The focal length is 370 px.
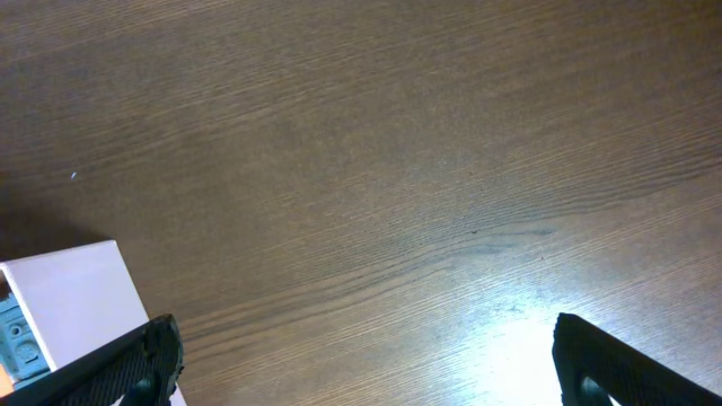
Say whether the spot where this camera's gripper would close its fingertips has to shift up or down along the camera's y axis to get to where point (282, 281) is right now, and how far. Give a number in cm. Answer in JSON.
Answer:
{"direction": "down", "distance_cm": 3.2}

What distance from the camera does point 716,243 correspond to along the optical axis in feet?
1.147

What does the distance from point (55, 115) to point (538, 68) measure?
0.411 metres

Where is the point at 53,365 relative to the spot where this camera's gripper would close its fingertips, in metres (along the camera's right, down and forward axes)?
(-0.164, 0.054, 0.100)

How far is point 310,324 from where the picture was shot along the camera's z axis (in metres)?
0.310

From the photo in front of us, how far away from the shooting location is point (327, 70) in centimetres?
31.1

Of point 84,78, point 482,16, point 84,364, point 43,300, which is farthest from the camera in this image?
point 482,16

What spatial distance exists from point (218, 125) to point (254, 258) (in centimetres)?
11.4

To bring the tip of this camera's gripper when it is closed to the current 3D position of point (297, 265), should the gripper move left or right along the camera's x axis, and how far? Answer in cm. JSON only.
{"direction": "left", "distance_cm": 5.1}

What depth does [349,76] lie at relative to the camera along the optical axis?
312 mm

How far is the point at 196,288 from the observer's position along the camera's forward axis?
301 millimetres

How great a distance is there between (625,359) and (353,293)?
10.01 inches

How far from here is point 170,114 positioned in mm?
298

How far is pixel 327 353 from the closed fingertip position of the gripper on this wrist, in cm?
23.9

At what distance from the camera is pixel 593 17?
335 mm

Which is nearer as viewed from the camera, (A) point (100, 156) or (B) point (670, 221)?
(A) point (100, 156)

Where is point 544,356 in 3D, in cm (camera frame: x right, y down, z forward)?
(17.1, 14.2, 33.2)

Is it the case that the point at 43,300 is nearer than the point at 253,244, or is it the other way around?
the point at 43,300

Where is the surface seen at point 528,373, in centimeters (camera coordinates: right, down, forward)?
(15.6, 15.7, 33.1)

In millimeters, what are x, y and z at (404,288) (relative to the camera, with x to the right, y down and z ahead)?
(41, 75, 318)

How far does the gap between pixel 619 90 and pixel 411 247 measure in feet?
0.804

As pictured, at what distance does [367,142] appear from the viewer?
314mm

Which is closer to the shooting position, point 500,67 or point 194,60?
point 194,60

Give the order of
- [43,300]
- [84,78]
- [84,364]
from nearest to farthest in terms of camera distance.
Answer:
[84,364] → [43,300] → [84,78]

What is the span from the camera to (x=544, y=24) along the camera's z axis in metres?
0.330

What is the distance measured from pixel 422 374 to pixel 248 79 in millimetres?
295

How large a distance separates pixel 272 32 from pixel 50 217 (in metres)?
0.233
